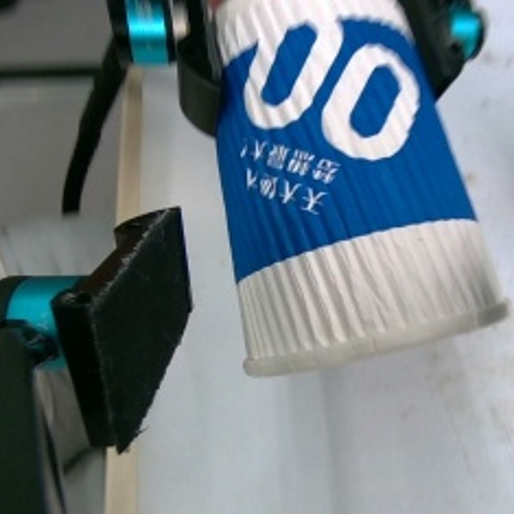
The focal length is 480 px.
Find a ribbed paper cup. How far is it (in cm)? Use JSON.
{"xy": [366, 278], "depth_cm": 10.0}
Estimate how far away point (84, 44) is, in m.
1.469
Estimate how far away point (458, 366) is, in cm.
23.5
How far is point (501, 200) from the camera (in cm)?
30.2
